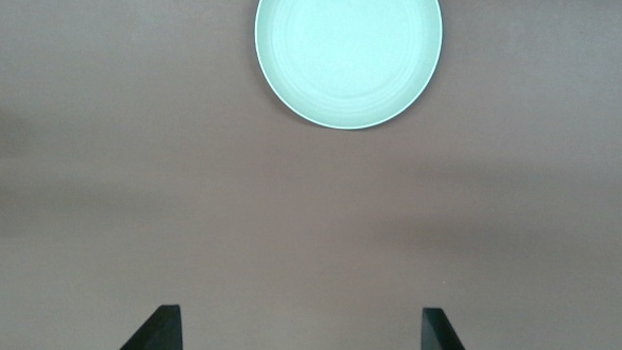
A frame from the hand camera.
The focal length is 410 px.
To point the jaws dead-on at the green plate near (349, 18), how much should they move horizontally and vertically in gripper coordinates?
0.035 meters to the right, 0.204 meters up
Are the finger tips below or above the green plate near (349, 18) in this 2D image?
below
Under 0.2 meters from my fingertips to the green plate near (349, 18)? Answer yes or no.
no
